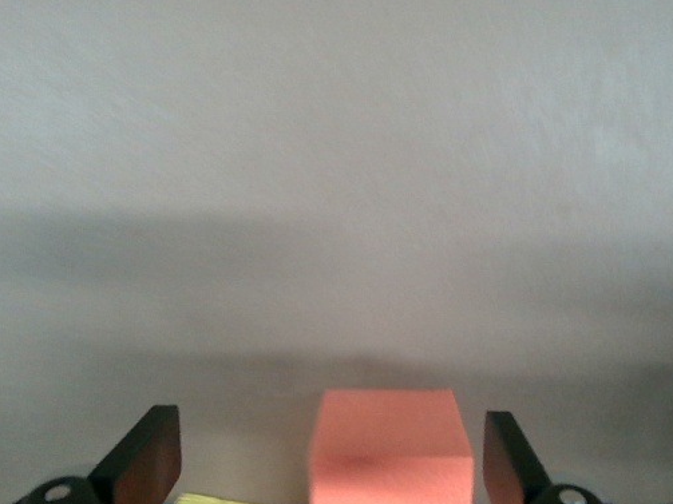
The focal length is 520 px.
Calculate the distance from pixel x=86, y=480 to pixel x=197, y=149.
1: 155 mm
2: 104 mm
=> 1
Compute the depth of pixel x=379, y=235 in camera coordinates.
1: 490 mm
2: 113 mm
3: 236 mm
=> 3
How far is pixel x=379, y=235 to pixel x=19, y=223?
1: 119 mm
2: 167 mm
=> 2
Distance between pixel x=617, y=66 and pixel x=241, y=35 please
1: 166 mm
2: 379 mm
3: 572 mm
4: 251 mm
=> 1
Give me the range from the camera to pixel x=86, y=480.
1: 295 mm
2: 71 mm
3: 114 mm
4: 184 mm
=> 3
